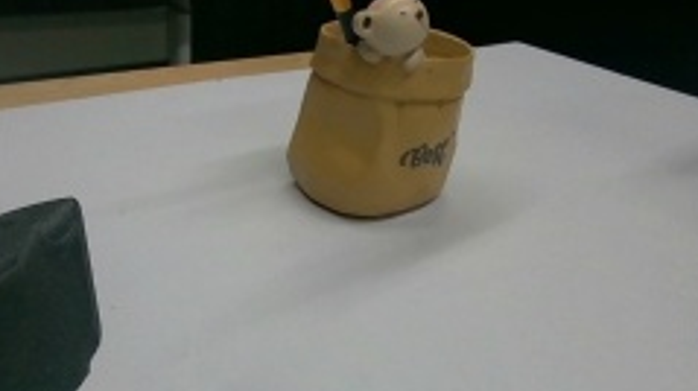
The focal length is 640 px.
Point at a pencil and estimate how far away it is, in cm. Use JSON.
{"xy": [346, 16], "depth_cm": 26.3}
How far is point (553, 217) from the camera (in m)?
0.340
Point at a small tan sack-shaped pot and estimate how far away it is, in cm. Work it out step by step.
Position in the image: (372, 150)
Edges: (355, 214), (394, 58)
Size in pixels = √((394 - 355)² + (214 - 58)²) = 161 px
Actual size ≈ 7.3 cm
Distance = focal length × actual size / size in pixels = 640 × 7.3 / 161 = 29.0 cm
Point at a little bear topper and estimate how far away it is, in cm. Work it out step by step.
Position in the image: (392, 21)
Edges: (366, 59), (422, 4)
Size in pixels = √((422 - 366)² + (59 - 4)²) = 78 px
Actual size ≈ 3.1 cm
Distance = focal length × actual size / size in pixels = 640 × 3.1 / 78 = 25.4 cm
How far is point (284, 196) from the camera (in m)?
0.318
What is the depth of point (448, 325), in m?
0.243
